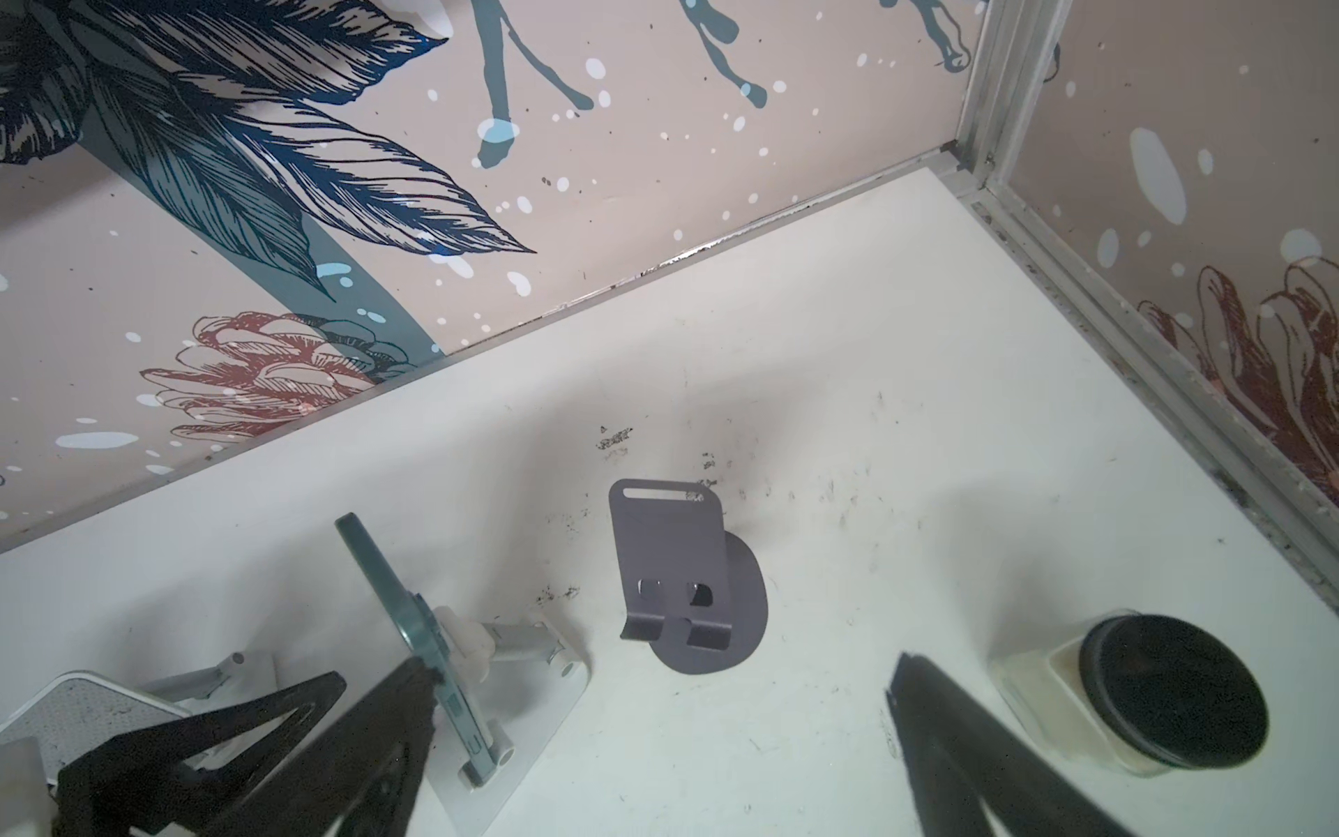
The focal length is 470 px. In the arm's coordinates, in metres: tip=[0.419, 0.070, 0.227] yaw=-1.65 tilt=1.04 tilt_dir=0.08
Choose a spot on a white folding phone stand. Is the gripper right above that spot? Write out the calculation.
White folding phone stand: pixel (529, 687)
Where the gripper would land: (760, 714)
Error right in the picture ≈ -0.145 m
Error up in the picture ≈ 0.013 m
Picture right, in the arm's axes = (cos(yaw), sin(yaw)) = (cos(-1.65), sin(-1.65)) = (-0.079, -0.997)
Picture up, in the arm's axes = (-sin(yaw), cos(yaw)) = (0.997, -0.079)
Move = error right × picture right + error up × picture up = -0.145 × (-0.079, -0.997) + 0.013 × (0.997, -0.079) = (0.024, 0.144) m
Goal = tip + move = (0.419, 0.070) + (0.024, 0.144) = (0.443, 0.214) m
Length of the move = √(0.024² + 0.144²) = 0.146 m
Lined up (within 0.02 m)? 0.146 ≥ 0.02, so no
